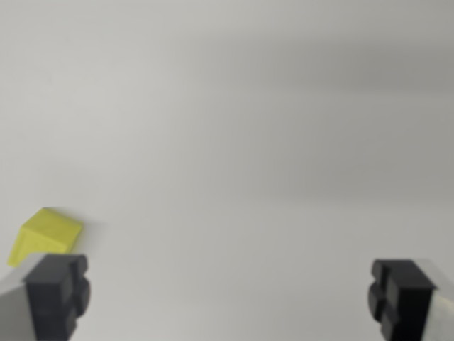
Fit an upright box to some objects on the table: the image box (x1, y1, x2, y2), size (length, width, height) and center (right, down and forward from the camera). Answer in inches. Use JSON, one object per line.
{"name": "yellow block", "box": [8, 208, 83, 266], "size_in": [2.7, 1.7, 2.1], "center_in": [-8.4, 2.8, 16.8]}

